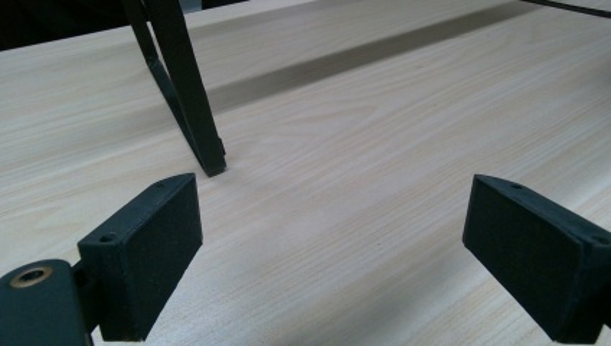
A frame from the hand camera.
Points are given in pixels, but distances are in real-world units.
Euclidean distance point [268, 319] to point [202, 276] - 3.8 centimetres.
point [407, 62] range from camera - 30.1 centimetres.
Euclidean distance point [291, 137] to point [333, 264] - 10.3 centimetres.
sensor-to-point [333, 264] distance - 14.7 centimetres.
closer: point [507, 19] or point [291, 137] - Point [291, 137].
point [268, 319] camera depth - 13.0 centimetres.
